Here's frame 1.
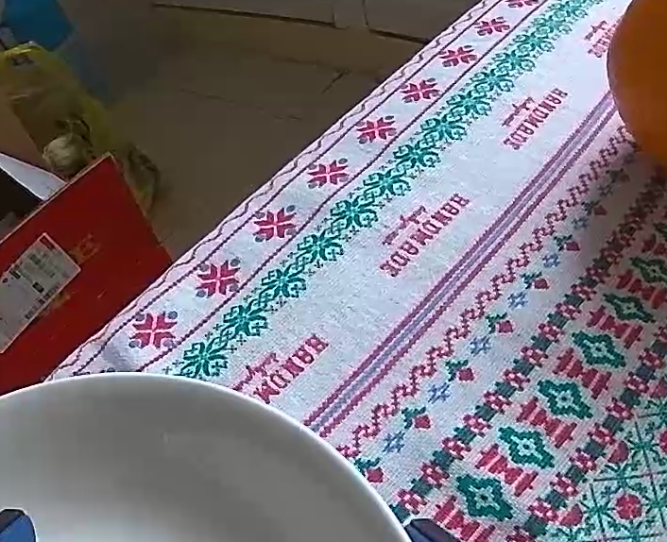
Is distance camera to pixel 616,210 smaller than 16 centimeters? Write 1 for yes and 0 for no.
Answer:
0
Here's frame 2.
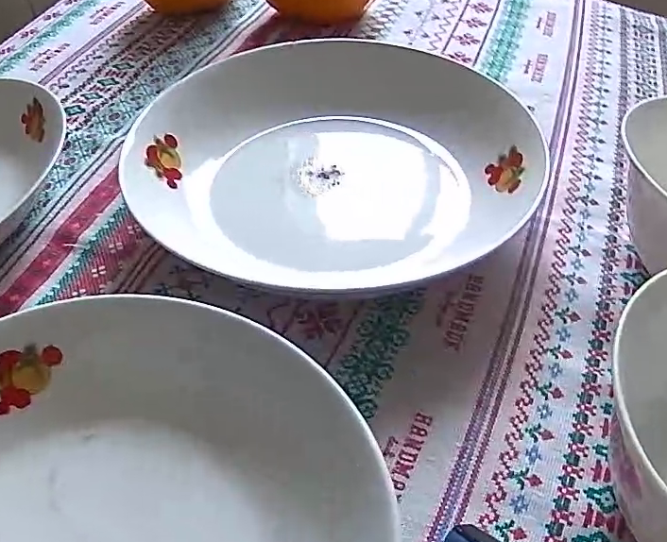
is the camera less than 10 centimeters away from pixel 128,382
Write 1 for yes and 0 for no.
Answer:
0
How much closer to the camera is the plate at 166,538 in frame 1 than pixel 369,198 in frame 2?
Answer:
16.1 centimeters
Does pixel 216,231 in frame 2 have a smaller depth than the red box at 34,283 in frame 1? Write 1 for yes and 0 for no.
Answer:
1
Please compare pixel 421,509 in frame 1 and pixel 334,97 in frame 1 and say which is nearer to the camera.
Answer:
pixel 421,509 in frame 1
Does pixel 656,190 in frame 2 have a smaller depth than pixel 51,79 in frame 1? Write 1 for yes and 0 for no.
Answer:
1
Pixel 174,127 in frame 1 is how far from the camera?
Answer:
138.0 centimeters
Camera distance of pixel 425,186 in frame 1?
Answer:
24.1 centimeters
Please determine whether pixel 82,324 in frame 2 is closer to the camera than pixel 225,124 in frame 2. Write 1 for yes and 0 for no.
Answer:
1
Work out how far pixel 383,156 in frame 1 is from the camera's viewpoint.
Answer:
25.8 centimeters
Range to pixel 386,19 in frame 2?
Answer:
45.6 centimeters
